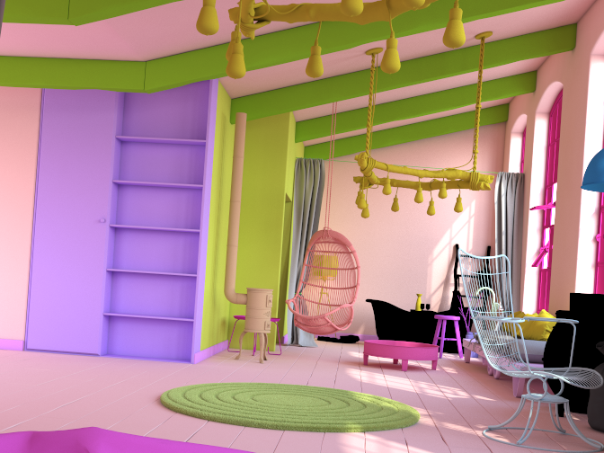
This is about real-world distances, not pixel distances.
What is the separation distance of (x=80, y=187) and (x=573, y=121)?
218 inches

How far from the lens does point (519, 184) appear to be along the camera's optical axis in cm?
1168

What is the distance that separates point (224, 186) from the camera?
9.51 metres

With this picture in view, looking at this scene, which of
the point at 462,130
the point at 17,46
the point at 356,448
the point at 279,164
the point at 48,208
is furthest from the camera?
the point at 462,130

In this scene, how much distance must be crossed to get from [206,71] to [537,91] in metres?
5.58

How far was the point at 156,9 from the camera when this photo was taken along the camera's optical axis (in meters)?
6.49

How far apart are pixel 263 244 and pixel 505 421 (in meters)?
5.54

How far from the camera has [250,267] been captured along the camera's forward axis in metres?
10.5

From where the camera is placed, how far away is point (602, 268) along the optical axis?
27.7 feet

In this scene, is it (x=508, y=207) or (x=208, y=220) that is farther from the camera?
(x=508, y=207)

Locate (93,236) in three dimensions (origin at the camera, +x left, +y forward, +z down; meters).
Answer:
(2.21, 8.37, 0.11)

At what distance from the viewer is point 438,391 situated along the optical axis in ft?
24.3

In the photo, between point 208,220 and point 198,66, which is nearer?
point 198,66

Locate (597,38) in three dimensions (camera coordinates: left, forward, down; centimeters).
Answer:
(-308, 857, -196)

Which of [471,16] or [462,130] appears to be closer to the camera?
[471,16]

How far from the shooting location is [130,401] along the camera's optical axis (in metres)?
5.59

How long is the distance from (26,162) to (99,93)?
1080mm

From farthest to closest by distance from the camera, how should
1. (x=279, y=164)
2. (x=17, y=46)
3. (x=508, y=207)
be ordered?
(x=508, y=207) > (x=279, y=164) > (x=17, y=46)

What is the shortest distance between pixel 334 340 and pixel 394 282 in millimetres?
1566

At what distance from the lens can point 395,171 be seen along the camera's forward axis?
8834mm

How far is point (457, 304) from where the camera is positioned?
13.1m

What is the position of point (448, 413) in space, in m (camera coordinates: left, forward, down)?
(-1.13, 6.11, 1.44)

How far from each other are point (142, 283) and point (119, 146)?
4.92 feet
